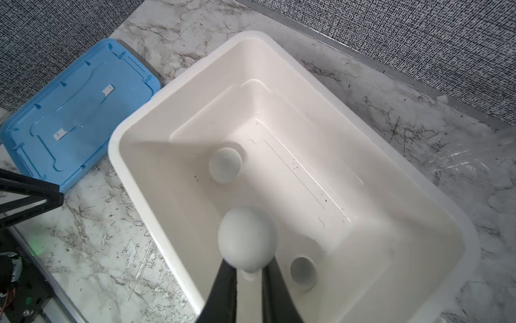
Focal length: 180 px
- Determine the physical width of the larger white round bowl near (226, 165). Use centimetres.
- 6.7 cm
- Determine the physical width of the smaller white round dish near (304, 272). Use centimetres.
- 3.9 cm
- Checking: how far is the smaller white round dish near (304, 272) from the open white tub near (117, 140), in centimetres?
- 31.2 cm
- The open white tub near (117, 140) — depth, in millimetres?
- 210 mm
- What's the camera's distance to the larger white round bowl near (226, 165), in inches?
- 14.5 in
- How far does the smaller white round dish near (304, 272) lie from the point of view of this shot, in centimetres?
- 28.2 cm
